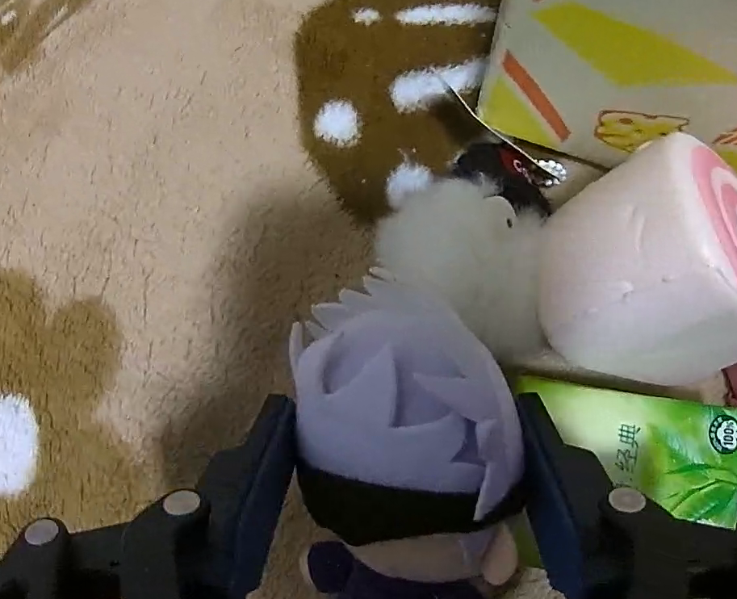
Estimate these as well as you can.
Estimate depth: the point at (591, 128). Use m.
approximately 0.137 metres
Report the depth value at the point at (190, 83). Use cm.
approximately 16.7 centimetres
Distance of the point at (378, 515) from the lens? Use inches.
approximately 3.7 inches
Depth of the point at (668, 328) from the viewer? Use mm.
approximately 96 millimetres
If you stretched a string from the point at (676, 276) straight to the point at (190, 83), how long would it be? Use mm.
approximately 170 millimetres
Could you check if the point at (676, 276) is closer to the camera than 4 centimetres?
no
